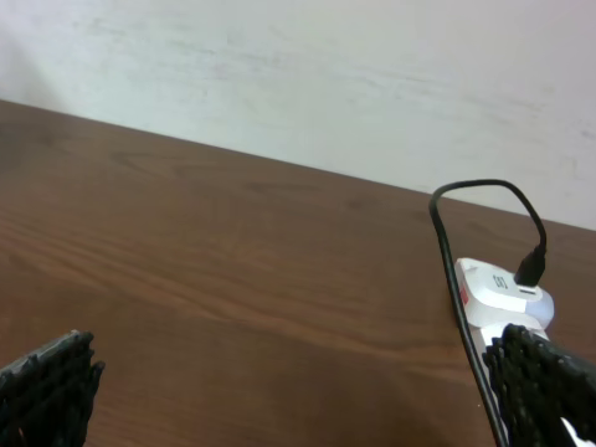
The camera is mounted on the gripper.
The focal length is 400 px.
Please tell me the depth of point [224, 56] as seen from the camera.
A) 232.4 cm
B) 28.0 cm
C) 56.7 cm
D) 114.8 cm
C) 56.7 cm
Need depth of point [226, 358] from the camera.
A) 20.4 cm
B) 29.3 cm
B) 29.3 cm
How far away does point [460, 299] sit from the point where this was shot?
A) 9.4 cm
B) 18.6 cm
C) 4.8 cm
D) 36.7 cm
D) 36.7 cm
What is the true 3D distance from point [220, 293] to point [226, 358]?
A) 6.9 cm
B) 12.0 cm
A) 6.9 cm
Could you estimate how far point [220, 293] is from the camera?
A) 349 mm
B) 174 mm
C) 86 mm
A) 349 mm
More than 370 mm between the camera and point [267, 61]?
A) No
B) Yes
B) Yes
